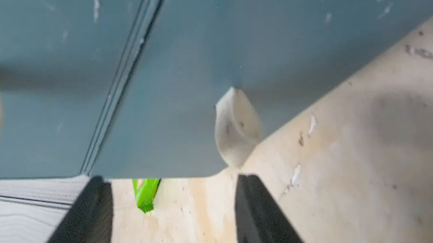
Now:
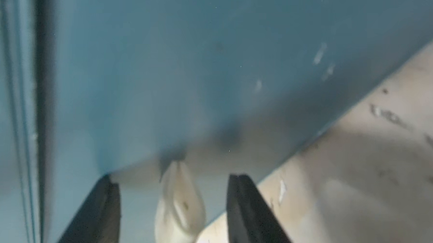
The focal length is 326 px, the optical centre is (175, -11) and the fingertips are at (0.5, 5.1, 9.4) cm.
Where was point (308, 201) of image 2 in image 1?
[338, 129]
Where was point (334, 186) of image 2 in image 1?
[365, 114]
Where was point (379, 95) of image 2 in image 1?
[414, 37]
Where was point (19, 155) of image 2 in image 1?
[122, 59]
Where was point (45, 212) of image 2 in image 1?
[111, 125]
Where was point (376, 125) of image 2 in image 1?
[410, 61]
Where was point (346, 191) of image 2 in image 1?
[376, 117]
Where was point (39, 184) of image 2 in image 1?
[121, 92]
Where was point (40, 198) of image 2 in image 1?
[115, 108]
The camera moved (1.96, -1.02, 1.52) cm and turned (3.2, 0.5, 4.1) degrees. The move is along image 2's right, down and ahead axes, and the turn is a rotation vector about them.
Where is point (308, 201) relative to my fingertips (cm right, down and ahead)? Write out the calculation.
Same point in image 1: (338, 129)
Lens distortion: small
Corrected for the turn = (338, 129) rotated by (-3.2, -0.5, -4.1) degrees = (349, 138)
Disparity in y = 138 - 201 = -63 px
Pixels from centre = 138 - (-11) = 149 px
Depth = (focal length * move down - pixels from centre * move ahead) / disparity = (326 * (-1.02) - 149 * 1.52) / (-63) = (-332.52 - 226.48) / (-63) = -559 / (-63) = 8.9 cm
Right of the camera: about 3.6 cm
Down from the camera: about 5.4 cm
From the fingertips = (right, down, depth) - fingertips = (3.6, 5.4, 8.9) - (0.5, 5.1, 9.4) = (3.1, 0.3, -0.5) cm
Between the fingers? maybe
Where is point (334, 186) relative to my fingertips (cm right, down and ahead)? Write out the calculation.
Same point in image 1: (365, 114)
Lens distortion: small
Corrected for the turn = (365, 114) rotated by (-3.2, -0.5, -4.1) degrees = (375, 120)
Disparity in y = 120 - 186 = -66 px
Pixels from centre = 120 - (-11) = 131 px
Depth = (focal length * move down - pixels from centre * move ahead) / disparity = (326 * (-1.02) - 131 * 1.52) / (-66) = (-332.52 - 199.12) / (-66) = -531.64 / (-66) = 8.1 cm
Right of the camera: about 4.0 cm
Down from the camera: about 4.5 cm
From the fingertips = (right, down, depth) - fingertips = (4.0, 4.5, 8.1) - (0.5, 5.1, 9.4) = (3.5, -0.6, -1.3) cm
Between the fingers? maybe
